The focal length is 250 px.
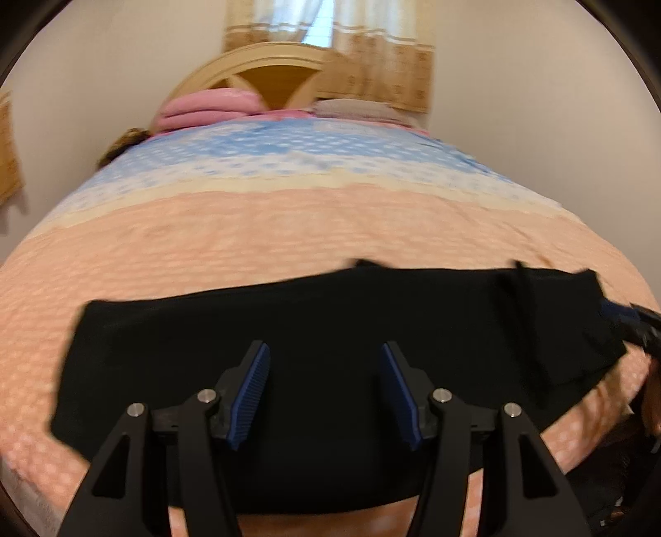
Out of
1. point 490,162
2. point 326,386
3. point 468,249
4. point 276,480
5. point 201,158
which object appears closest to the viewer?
point 276,480

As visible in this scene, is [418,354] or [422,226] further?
[422,226]

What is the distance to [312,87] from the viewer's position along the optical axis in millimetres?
1347

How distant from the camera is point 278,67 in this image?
1214mm

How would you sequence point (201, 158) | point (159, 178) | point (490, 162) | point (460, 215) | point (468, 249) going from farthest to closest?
point (490, 162) > point (201, 158) > point (159, 178) > point (460, 215) > point (468, 249)

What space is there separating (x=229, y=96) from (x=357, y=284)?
143.8 cm

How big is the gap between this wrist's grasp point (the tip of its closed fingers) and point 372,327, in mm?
48

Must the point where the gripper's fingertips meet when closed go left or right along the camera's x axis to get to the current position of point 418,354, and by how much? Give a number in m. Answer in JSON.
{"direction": "right", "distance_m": 0.063}

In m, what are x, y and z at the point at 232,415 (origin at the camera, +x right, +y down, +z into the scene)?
(-0.028, 0.042, 0.067)

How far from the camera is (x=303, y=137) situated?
710 millimetres

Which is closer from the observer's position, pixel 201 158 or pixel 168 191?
pixel 168 191

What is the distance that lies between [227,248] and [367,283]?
16.0 centimetres

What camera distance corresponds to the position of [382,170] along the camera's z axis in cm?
47.8

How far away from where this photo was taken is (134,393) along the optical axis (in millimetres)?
109

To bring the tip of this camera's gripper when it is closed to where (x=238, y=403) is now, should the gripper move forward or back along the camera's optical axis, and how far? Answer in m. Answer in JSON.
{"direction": "back", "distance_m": 0.058}

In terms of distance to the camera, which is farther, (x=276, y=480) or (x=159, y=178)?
(x=159, y=178)

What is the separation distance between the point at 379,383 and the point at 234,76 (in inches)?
74.83

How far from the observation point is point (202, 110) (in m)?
1.026

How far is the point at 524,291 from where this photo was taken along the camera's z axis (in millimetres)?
177

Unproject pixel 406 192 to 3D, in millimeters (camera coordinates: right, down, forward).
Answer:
(142, -151, 391)

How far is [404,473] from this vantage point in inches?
3.89

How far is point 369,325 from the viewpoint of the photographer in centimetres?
16.6

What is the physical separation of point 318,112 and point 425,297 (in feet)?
4.782

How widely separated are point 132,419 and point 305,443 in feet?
0.284

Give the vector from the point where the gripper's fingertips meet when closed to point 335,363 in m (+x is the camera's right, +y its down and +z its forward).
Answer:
(0.008, 0.014, 0.014)

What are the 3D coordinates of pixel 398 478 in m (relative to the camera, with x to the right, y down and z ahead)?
(0.039, 0.102, 0.097)

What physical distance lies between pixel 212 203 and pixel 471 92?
2.318 m
